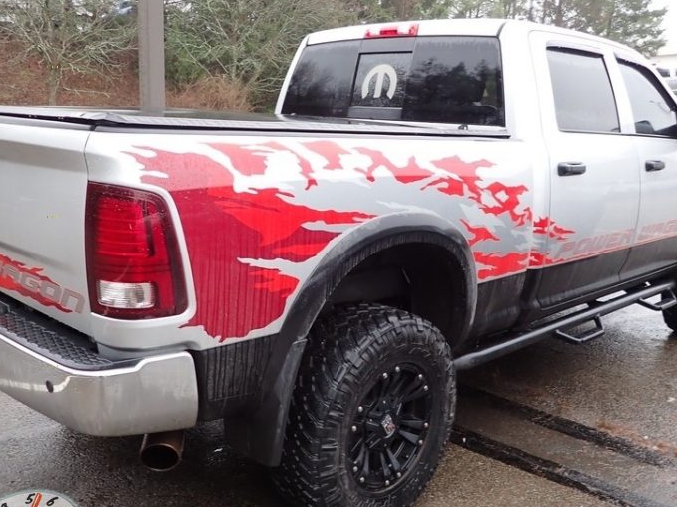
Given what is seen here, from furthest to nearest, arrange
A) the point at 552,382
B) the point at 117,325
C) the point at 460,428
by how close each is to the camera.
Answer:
the point at 552,382, the point at 460,428, the point at 117,325

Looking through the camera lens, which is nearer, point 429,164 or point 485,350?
point 429,164

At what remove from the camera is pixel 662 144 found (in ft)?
13.3

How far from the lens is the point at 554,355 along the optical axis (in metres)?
4.66

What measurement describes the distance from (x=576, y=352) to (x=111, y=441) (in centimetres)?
307

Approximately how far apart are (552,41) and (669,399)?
6.84 ft

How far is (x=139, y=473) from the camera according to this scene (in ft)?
9.61

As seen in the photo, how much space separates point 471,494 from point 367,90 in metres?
2.07

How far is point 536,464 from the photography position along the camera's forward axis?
3.12 m

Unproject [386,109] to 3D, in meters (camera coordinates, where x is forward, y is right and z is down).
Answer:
(3.58, 0.25, -0.75)

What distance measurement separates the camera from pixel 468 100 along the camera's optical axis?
3299 mm

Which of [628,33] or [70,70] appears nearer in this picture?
[70,70]

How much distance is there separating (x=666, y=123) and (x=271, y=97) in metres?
18.0

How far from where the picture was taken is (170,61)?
66.8 ft

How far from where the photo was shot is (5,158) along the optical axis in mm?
2176

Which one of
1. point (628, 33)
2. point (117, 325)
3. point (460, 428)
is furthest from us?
point (628, 33)

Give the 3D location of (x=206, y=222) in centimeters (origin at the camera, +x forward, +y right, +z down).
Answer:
(192, -37, -9)

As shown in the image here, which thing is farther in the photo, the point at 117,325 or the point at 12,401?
the point at 12,401

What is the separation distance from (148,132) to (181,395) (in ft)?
2.44

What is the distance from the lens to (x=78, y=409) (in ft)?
6.17

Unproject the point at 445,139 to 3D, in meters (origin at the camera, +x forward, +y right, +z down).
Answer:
(2.71, 0.42, -0.45)

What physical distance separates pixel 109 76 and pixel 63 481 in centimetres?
1802

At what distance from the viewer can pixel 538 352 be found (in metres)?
4.71
